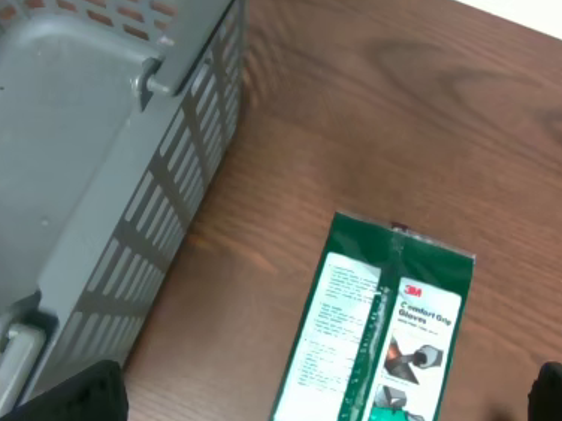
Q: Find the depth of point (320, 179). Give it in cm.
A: 46.7cm.
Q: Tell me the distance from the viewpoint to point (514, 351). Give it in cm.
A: 42.3cm.
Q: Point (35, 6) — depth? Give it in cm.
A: 46.3cm.
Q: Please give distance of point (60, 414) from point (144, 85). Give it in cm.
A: 14.9cm.
